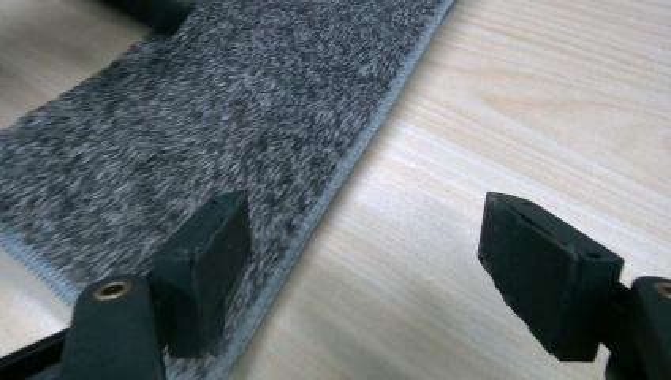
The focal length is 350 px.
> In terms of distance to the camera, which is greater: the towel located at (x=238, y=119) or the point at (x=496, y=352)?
the towel located at (x=238, y=119)
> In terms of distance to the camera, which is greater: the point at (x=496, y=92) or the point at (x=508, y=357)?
the point at (x=496, y=92)
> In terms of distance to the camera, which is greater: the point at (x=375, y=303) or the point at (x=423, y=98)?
the point at (x=423, y=98)
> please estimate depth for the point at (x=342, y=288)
4.9 in
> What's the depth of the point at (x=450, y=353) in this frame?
4.5 in
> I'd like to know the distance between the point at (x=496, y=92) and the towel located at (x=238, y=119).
4.8 in
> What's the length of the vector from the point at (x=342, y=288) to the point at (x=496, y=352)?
2.2 in
